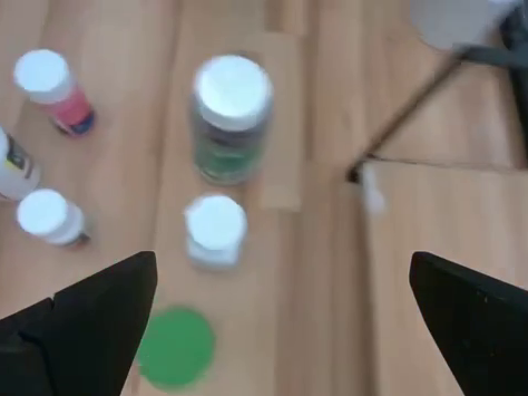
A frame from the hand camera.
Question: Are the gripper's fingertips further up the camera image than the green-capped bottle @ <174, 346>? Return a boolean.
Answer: True.

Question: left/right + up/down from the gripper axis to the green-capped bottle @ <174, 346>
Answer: Left 5.8 centimeters; down 9.8 centimeters.

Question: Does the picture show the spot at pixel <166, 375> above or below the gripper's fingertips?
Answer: Below.

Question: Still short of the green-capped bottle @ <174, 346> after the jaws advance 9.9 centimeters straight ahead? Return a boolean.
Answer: False

